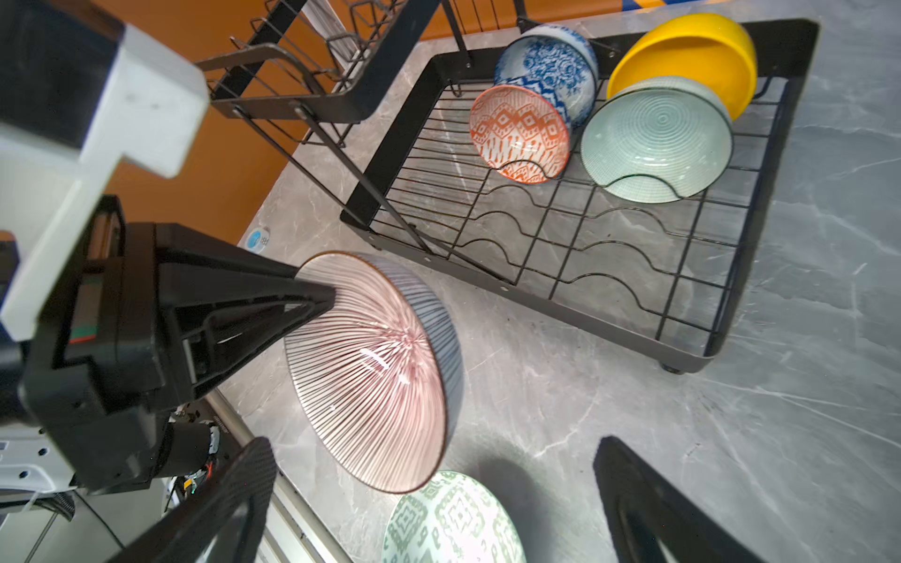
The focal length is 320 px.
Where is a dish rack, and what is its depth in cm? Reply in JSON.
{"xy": [636, 272], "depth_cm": 30.3}
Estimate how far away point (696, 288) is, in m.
0.276
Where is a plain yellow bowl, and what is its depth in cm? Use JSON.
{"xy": [699, 48], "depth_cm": 25.8}
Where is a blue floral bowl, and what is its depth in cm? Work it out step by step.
Pixel: (536, 59)
Endpoints: (505, 49), (595, 98)
Apparent size = √((595 − 505)² + (98 − 49)²) = 102 px
Real size ≈ 11.1 cm
Distance = focal length × real size / apparent size = 320 × 11.1 / 102 = 34.8 cm
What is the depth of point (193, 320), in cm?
13.0
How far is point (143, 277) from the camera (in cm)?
11.8
